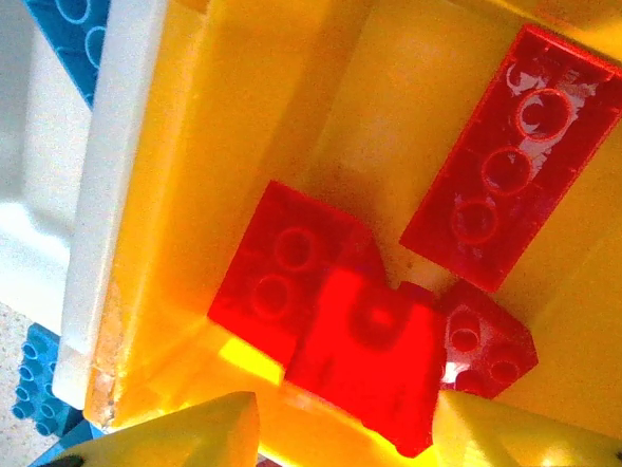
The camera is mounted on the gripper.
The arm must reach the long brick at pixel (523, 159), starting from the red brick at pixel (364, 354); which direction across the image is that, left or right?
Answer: Right
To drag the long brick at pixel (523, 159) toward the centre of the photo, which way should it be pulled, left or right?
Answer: Left
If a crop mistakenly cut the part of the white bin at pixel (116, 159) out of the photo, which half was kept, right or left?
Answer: Right
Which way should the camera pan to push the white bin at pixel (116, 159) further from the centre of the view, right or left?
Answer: Right
